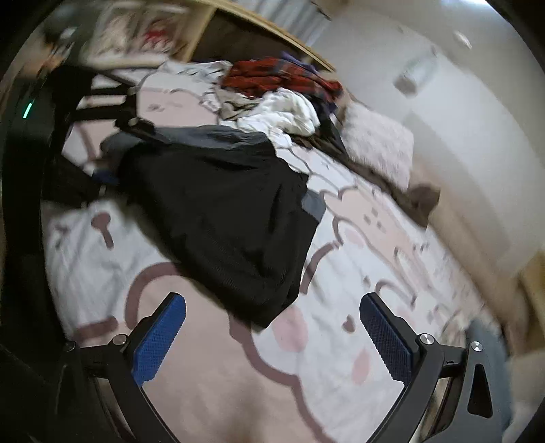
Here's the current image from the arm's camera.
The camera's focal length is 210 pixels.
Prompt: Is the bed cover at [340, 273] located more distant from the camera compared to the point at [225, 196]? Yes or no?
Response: yes

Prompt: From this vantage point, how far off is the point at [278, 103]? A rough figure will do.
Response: 49 cm

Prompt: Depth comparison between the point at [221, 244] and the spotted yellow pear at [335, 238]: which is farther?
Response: I'd need a view that shows the spotted yellow pear, and this one doesn't.

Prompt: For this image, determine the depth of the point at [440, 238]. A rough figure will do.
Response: 80 cm

